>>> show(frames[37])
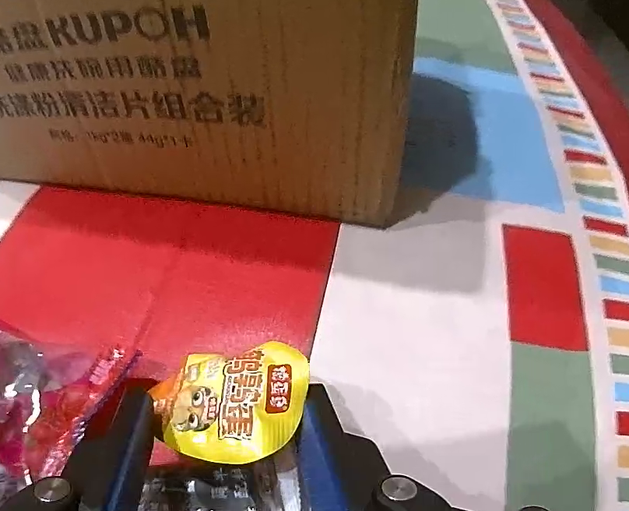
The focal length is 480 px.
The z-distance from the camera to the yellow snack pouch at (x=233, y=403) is 4.4 inches.
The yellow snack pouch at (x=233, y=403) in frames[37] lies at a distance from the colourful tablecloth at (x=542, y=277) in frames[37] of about 5.4 inches.
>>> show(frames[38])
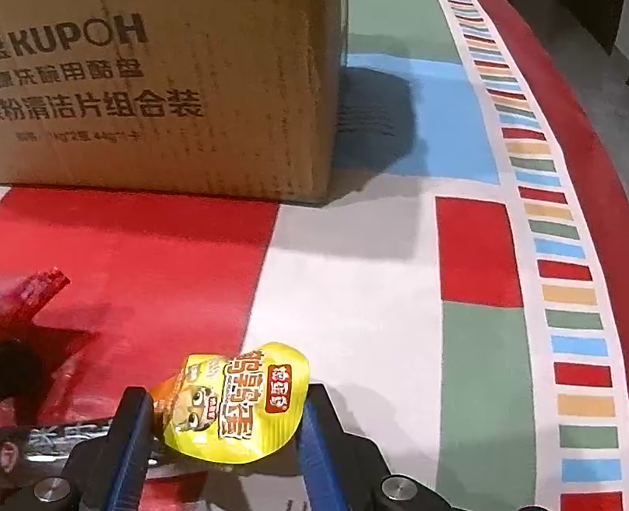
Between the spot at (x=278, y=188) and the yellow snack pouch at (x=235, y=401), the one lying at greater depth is the spot at (x=278, y=188).
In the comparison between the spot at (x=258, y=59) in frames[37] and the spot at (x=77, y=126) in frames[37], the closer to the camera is the spot at (x=258, y=59) in frames[37].
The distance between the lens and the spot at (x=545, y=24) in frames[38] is 90.5 inches.
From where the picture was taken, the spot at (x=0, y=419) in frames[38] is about 5.6 inches away.
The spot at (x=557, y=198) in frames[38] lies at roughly 8.8 inches from the camera.
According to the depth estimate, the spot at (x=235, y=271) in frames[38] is 7.5 inches from the camera.
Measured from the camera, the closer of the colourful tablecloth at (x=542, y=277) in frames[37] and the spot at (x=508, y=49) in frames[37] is the colourful tablecloth at (x=542, y=277) in frames[37].
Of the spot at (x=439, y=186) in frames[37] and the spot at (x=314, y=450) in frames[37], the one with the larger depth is the spot at (x=439, y=186) in frames[37].
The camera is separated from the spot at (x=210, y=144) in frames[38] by 7.6 inches.
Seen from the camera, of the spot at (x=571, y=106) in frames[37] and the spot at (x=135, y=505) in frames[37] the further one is the spot at (x=571, y=106) in frames[37].
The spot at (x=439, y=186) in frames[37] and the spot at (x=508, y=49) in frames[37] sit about 7.3 inches from each other.
